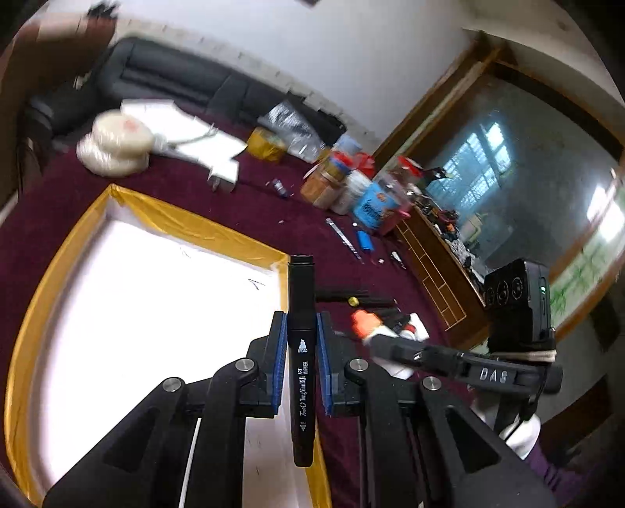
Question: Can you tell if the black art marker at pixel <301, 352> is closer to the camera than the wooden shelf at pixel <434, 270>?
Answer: Yes

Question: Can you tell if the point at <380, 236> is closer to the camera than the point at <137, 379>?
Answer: No

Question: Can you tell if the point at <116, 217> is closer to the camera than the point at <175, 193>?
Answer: Yes

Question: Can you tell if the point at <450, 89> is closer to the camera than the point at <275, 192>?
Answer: No

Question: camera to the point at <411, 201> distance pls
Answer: Approximately 25.0 inches

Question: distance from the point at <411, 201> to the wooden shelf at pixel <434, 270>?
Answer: Approximately 25.0 inches

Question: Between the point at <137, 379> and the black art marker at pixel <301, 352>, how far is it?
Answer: Approximately 5.3 inches

